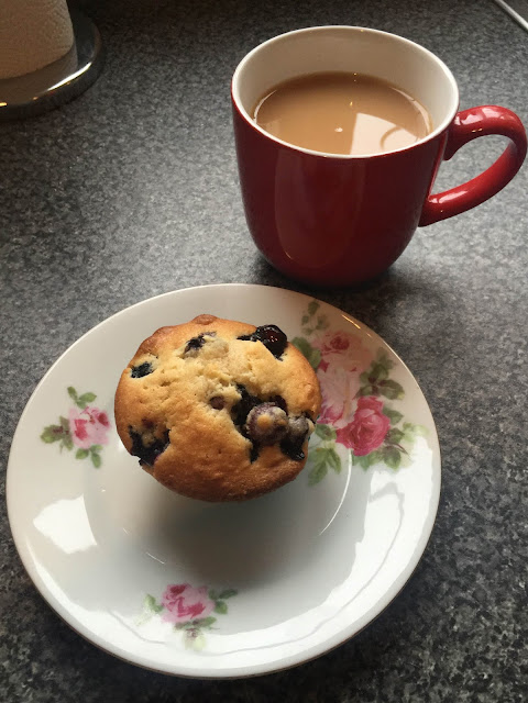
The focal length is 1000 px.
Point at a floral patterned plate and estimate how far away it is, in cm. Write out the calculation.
Pixel: (242, 548)
Endpoints: (14, 535), (437, 472)
Size in pixels = √((437 − 14)² + (535 − 472)²) = 428 px
True size ≈ 15.8 cm
Distance = focal length × true size ÷ size in pixels = 1000 × 15.8 ÷ 428 = 36.9 cm
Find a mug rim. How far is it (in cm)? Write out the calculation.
Pixel: (330, 154)
Endpoints: (231, 86), (458, 99)
Size in pixels = √((458 − 231)² + (99 − 86)²) = 227 px
True size ≈ 8.6 cm
Distance = focal length × true size ÷ size in pixels = 1000 × 8.6 ÷ 227 = 37.9 cm
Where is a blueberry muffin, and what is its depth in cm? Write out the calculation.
Pixel: (219, 408)
Endpoints: (116, 397), (314, 419)
Size in pixels = √((314 − 116)² + (419 − 397)²) = 199 px
True size ≈ 7.3 cm
Distance = focal length × true size ÷ size in pixels = 1000 × 7.3 ÷ 199 = 36.7 cm
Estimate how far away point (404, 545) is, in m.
0.355
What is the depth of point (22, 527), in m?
0.355
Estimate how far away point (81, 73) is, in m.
0.526
